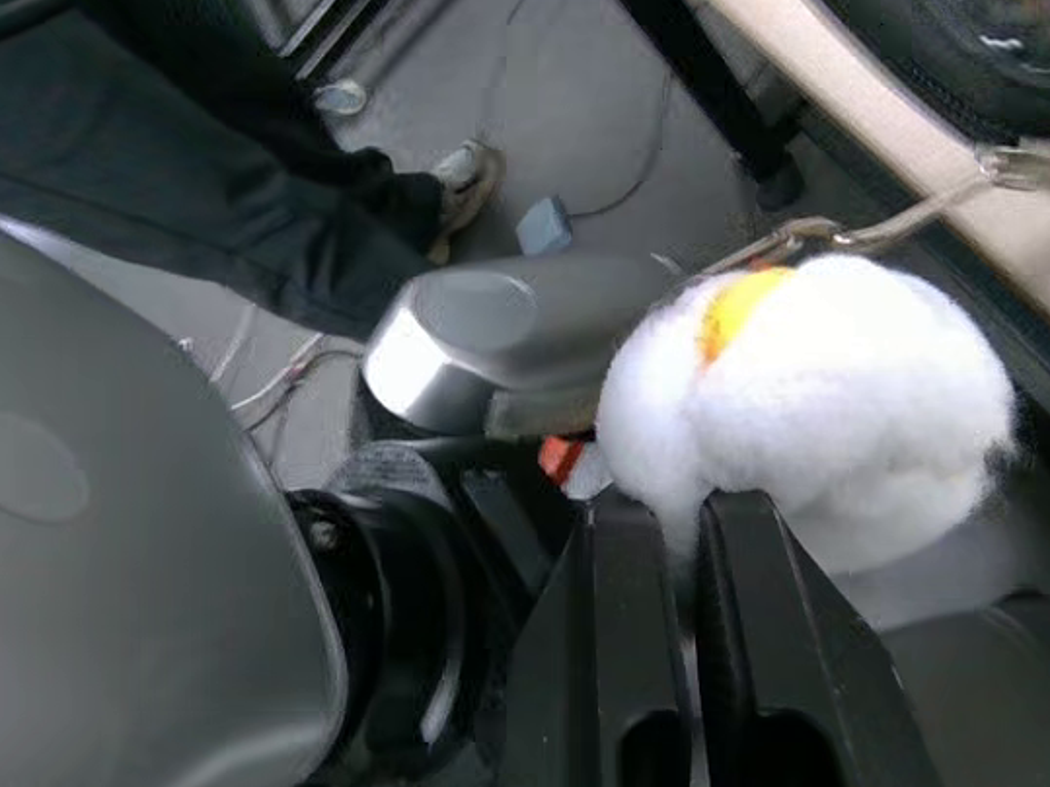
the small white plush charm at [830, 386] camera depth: 0.09 m.
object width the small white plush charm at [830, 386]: 0.05 m.
